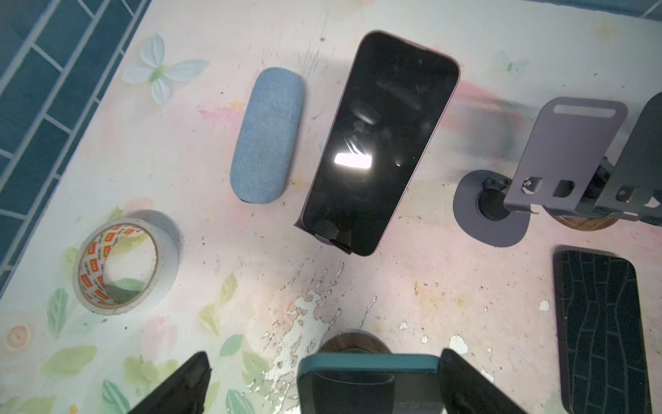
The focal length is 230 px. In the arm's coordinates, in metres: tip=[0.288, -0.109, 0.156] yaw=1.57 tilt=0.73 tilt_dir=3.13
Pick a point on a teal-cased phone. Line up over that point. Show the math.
Teal-cased phone: pixel (369, 383)
Spot straight below the gripper: (319, 354)
Gap right in the image ≈ 0.022 m
Gap up in the image ≈ -0.012 m
Image right, in the arm's axes = (cos(yaw), sin(yaw)) = (cos(1.57), sin(1.57)) = (0.001, 1.000)
Image up, in the arm's axes = (-sin(yaw), cos(yaw)) = (-1.000, 0.001)
Move = gap right × image right + gap up × image up = 0.022 × (0.001, 1.000) + (-0.012) × (-1.000, 0.001) = (0.012, 0.022) m
Goal = tip + move = (0.288, -0.109) + (0.012, 0.022) = (0.300, -0.087) m
Distance to move = √(0.012² + 0.022²) = 0.025 m
Already lined up (within 0.02 m)? 0.025 ≥ 0.02, so no
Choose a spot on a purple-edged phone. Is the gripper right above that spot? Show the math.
Purple-edged phone: pixel (379, 143)
Spot straight below the gripper: (319, 354)
Gap right in the image ≈ 0.046 m
Gap up in the image ≈ 0.127 m
Image right, in the arm's axes = (cos(yaw), sin(yaw)) = (cos(1.57), sin(1.57)) = (0.001, 1.000)
Image up, in the arm's axes = (-sin(yaw), cos(yaw)) = (-1.000, 0.001)
Move = gap right × image right + gap up × image up = 0.046 × (0.001, 1.000) + 0.127 × (-1.000, 0.001) = (-0.127, 0.046) m
Goal = tip + move = (0.288, -0.109) + (-0.127, 0.046) = (0.161, -0.063) m
Distance to move = √((-0.127)² + 0.046²) = 0.135 m
Lined up (within 0.02 m)? 0.135 ≥ 0.02, so no
